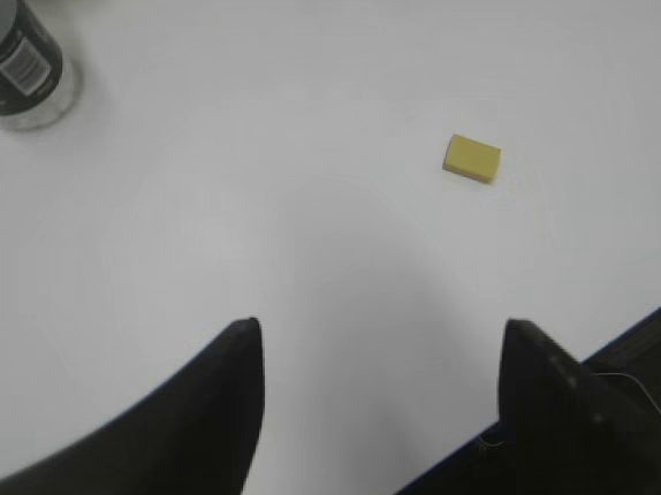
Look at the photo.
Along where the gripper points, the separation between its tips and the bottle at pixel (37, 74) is 8.3 inches.
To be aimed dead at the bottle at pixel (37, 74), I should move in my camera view up.
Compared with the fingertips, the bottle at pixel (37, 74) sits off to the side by 7.2 inches left.
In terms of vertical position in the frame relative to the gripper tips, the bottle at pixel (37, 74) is further up.
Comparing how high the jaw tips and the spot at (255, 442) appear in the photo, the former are higher.
